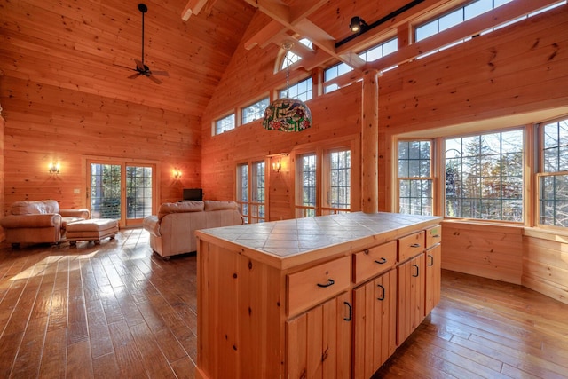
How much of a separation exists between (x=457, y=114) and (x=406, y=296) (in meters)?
2.57

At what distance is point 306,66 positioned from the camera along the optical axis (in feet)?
9.36

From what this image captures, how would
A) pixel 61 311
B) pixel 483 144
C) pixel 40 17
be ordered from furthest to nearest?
1. pixel 40 17
2. pixel 483 144
3. pixel 61 311

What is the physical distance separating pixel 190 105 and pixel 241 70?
7.94 feet

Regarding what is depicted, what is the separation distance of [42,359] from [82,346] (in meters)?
0.22

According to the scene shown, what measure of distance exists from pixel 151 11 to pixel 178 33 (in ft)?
2.23

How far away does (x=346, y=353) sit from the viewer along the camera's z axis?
1225mm

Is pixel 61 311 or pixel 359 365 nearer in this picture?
pixel 359 365

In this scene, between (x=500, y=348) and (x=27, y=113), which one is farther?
(x=27, y=113)

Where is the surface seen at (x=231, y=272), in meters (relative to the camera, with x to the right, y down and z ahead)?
(-0.26, 0.41, 1.20)

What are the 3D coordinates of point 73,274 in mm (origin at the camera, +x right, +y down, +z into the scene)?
(-2822, 1141, 3232)

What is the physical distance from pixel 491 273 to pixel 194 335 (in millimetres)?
3532

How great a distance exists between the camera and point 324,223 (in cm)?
185

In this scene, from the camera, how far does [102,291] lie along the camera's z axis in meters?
2.72

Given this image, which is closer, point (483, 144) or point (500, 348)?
point (500, 348)

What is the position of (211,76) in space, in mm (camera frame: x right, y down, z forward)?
(-2202, -3432, 7352)

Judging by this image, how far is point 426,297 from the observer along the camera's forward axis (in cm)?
200

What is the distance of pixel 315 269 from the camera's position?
1.05m

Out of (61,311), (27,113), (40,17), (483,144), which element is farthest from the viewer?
(27,113)

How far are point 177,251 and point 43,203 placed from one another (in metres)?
3.95

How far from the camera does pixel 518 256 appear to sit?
2.89 m

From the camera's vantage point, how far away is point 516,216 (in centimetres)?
307

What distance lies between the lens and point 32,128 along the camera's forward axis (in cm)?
607
